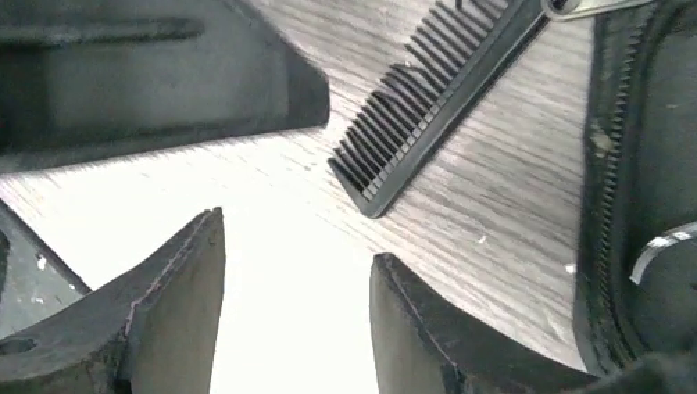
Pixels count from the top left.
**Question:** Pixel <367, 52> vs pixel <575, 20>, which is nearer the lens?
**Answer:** pixel <575, 20>

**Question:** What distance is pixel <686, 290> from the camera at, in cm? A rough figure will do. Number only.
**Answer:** 12

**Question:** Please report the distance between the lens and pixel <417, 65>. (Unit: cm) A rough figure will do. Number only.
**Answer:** 16

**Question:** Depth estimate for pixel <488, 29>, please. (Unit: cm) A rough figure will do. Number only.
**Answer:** 15

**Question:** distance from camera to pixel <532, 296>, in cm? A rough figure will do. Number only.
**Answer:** 15

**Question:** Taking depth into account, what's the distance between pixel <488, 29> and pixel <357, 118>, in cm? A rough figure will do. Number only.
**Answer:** 4

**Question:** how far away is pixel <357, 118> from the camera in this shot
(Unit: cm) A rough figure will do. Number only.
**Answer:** 17

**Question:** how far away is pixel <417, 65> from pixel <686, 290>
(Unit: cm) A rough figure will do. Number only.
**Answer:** 8

